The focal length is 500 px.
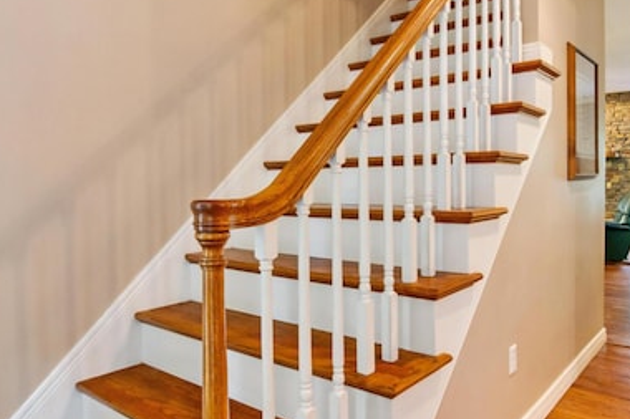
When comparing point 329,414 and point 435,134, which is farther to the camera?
point 435,134

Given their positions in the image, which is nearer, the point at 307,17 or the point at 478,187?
the point at 478,187

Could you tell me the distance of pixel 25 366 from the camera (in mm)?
1821

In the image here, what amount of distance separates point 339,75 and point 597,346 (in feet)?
7.65

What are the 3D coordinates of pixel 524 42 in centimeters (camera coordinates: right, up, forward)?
(93, 74, 209)

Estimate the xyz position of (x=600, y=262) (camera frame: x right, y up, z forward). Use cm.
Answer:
(183, -34, 301)

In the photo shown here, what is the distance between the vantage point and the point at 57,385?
6.16 ft

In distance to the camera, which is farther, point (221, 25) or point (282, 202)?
point (221, 25)

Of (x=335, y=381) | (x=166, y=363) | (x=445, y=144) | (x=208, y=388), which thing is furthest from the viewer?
(x=166, y=363)

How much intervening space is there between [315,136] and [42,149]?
1.15 metres

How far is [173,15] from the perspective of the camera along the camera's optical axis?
2.14 meters

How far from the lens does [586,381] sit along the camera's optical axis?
2.62 m

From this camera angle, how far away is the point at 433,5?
1509 mm

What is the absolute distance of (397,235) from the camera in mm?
1809

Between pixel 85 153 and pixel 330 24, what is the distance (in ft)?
5.02

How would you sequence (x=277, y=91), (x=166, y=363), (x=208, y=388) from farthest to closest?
(x=277, y=91), (x=166, y=363), (x=208, y=388)

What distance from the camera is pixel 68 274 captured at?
1905 mm

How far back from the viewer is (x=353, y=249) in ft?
6.48

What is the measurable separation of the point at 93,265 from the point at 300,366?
1146mm

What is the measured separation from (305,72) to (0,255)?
1623 mm

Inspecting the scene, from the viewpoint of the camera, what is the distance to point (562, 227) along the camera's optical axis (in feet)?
7.79

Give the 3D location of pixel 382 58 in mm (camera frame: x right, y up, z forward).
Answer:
(187, 413, 1336)

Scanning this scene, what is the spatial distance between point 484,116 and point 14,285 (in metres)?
1.77
